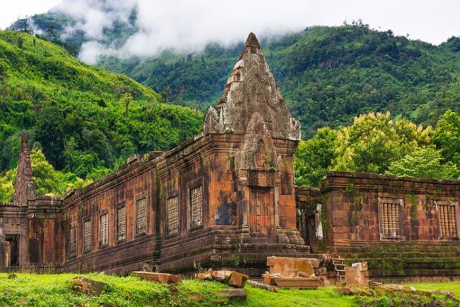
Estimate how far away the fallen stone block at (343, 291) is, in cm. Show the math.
Edges: (336, 290), (352, 292)
True span ≈ 37.7 cm
Apparent span = sqrt((352 - 336)^2 + (292 - 290)^2) = 16 px
Focal length ≈ 900 px
Depth = focal length * true span / apparent span = 900 * 37.7 / 16 = 2120.6 cm
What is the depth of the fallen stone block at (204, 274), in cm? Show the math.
Edges: (195, 275), (212, 275)
True span ≈ 38.7 cm
Apparent span = 212 - 195 = 17 px
Depth = focal length * true span / apparent span = 900 * 38.7 / 17 = 2048.8 cm
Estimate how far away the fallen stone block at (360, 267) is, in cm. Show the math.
Edges: (351, 266), (367, 265)
True span ≈ 39.6 cm
Apparent span = sqrt((367 - 351)^2 + (266 - 265)^2) = 16 px
Depth = focal length * true span / apparent span = 900 * 39.6 / 16 = 2227.5 cm
